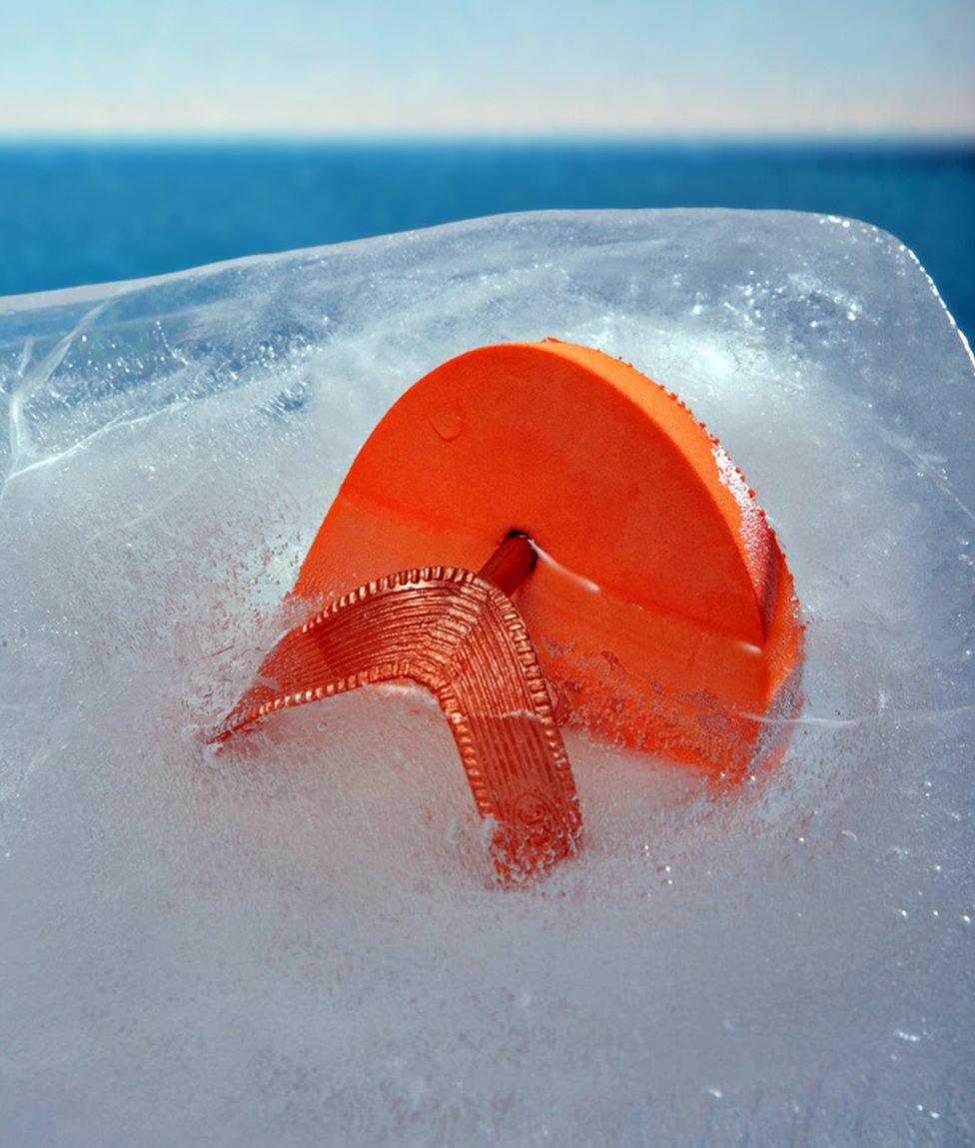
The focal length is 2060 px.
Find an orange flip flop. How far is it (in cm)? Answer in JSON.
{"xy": [590, 601], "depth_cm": 47.3}
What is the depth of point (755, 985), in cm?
41.6
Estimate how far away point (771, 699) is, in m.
0.462
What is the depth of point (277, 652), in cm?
47.2
